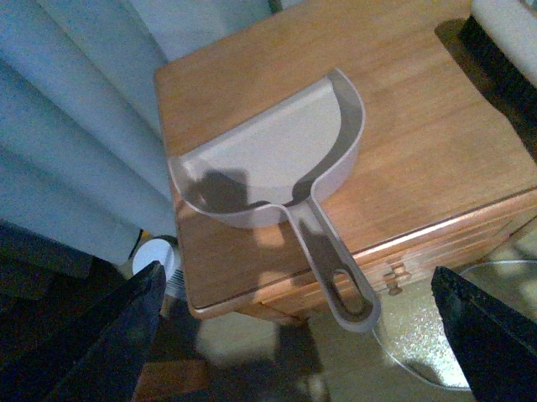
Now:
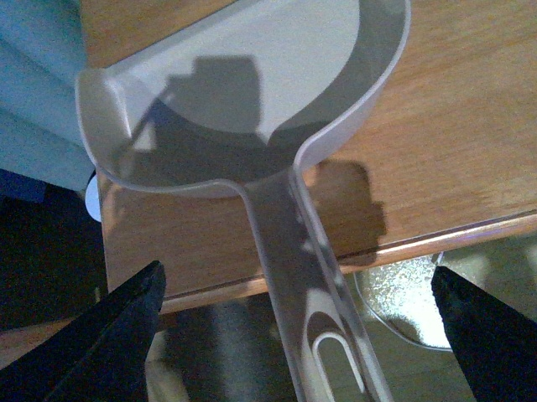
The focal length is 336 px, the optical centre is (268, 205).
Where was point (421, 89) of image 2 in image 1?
[383, 151]
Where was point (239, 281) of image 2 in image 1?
[280, 279]
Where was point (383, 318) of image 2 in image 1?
[403, 362]
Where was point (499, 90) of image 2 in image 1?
[429, 148]
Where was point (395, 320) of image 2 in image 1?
[414, 363]
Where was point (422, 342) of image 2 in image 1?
[440, 382]
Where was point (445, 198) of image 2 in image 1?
[406, 213]
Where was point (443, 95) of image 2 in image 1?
[396, 154]
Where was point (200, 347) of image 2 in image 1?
out of view
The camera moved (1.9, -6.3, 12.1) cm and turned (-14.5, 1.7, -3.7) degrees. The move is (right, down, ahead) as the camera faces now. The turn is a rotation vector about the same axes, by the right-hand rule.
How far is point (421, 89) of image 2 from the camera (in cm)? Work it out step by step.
Same point in image 1: (383, 151)
Lens distortion: small
With the camera's turn undone = (383, 151) rotated by (14.5, -1.7, 3.7) degrees = (386, 67)
Parallax in x = 386 - 421 = -35 px
Pixels from centre = 386 - 268 = 118 px
Depth = (focal length × move right - pixels from centre × move ahead) / parallax = (336 × 1.9 - 118 × 12.1) / (-35) = (638.4 - 1427.8) / (-35) = -789.4 / (-35) = 22.6 cm
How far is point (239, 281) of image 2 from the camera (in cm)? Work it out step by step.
Same point in image 1: (280, 279)
Lens distortion: small
With the camera's turn undone = (280, 279) rotated by (14.5, -1.7, 3.7) degrees = (268, 193)
Parallax in y = 193 - 281 = -88 px
Pixels from centre = 193 - 205 = -12 px
Depth = (focal length × move down - pixels from centre × move ahead) / parallax = (336 × (-6.3) - (-12) × 12.1) / (-88) = (-2116.8 - (-145.2)) / (-88) = -1971.6 / (-88) = 22.4 cm
